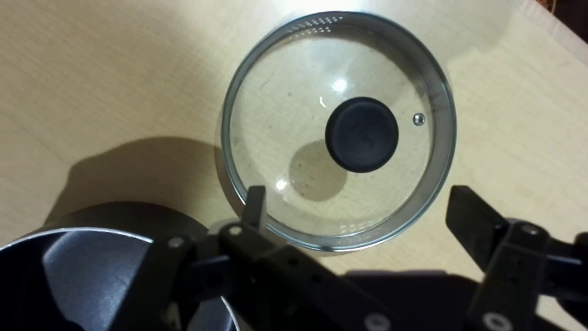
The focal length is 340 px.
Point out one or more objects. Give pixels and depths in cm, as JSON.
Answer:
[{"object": "pot", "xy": [98, 271], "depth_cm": 31.0}]

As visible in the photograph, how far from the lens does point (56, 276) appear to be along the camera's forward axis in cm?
30.6

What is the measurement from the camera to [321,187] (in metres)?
0.328

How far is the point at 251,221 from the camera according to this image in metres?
0.125

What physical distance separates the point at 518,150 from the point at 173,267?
371mm

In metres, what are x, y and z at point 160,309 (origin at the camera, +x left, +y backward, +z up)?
(0.033, -0.081, -0.034)

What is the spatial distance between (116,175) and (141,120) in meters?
0.055

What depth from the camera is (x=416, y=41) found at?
31.5 centimetres

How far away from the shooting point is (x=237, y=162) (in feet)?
1.035

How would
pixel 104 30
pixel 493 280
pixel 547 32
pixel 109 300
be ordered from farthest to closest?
1. pixel 547 32
2. pixel 109 300
3. pixel 104 30
4. pixel 493 280

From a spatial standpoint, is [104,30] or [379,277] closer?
[379,277]

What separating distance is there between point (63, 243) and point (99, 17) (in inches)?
7.96

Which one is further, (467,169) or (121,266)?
(467,169)

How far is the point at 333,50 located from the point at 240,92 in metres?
0.095

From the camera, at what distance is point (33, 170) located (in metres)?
0.296

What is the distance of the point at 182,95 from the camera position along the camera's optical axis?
0.996 ft

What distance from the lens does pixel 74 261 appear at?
12.06 inches

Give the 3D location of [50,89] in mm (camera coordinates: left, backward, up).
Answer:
(212, -290, 66)
